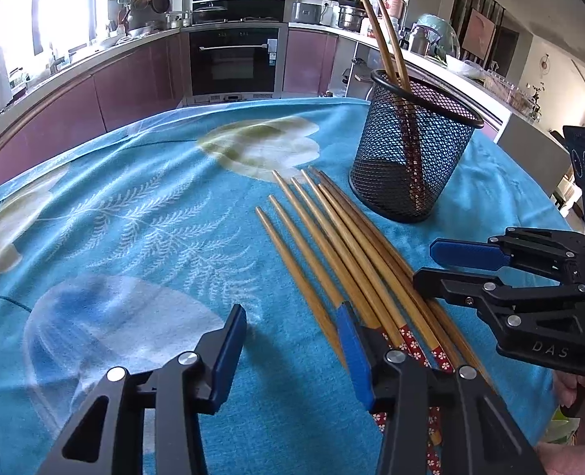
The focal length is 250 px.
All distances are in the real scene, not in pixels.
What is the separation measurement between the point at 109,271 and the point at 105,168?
0.126 m

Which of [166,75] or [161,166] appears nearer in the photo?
[161,166]

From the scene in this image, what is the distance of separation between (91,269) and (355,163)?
0.215m

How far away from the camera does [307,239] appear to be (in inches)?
6.48

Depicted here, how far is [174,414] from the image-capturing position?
49 millimetres

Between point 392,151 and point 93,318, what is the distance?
0.220 meters

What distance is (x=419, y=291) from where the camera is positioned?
138 millimetres

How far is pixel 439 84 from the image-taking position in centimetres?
63.2

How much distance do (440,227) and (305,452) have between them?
0.191 m

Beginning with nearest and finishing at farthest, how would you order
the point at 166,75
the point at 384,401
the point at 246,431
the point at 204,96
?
the point at 384,401 → the point at 246,431 → the point at 166,75 → the point at 204,96

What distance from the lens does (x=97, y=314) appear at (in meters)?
0.111

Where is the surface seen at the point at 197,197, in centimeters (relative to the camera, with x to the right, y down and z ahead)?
(-7.2, -3.1, 18.0)

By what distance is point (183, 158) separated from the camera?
0.680ft

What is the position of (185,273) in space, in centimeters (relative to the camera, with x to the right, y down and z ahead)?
(-6.3, 2.1, 13.9)

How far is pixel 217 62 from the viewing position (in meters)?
1.736

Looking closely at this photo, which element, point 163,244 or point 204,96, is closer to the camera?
point 163,244

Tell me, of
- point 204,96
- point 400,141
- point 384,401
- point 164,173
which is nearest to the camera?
point 384,401

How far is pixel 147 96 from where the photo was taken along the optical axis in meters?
1.182

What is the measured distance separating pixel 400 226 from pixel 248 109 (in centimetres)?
21.7

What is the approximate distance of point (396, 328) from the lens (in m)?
0.126

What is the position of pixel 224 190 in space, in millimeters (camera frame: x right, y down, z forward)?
(-52, -37, 188)

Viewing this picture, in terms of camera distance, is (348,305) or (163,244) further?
(163,244)

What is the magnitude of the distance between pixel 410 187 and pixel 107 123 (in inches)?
46.04
